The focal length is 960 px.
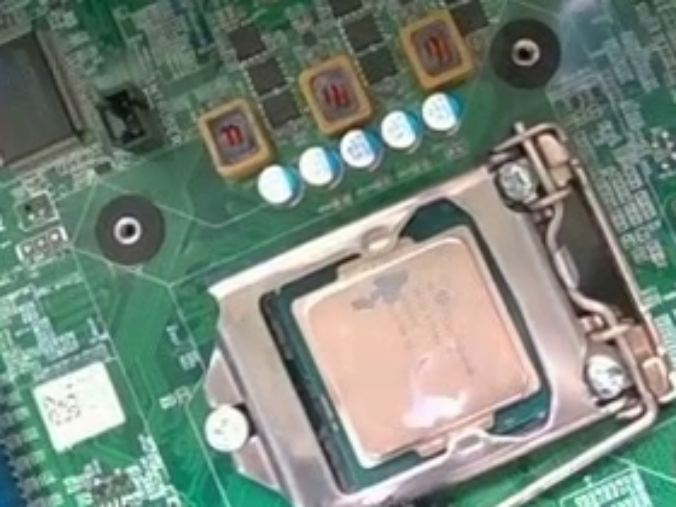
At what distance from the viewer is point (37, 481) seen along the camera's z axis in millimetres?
168

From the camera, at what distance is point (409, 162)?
0.533 ft

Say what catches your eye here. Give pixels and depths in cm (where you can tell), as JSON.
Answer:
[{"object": "green motherboard", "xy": [160, 315], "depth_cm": 16.7}, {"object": "thin lever wire", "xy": [568, 464]}, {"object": "cpu", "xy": [411, 344], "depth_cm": 15.8}]

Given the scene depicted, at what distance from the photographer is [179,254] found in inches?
6.56

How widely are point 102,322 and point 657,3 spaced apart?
0.364 ft

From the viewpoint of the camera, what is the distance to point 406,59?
0.536ft

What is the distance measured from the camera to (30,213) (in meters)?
0.168

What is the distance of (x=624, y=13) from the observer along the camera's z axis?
16.1 cm

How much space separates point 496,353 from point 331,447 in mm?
31

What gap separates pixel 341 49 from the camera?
165mm

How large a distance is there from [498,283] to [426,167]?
0.023 metres

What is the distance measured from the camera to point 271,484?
163 millimetres

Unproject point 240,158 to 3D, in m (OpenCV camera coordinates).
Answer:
(-0.016, -0.016, 0.159)

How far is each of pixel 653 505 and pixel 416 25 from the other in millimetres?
90

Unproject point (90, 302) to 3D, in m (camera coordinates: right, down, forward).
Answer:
(-0.043, 0.008, 0.168)
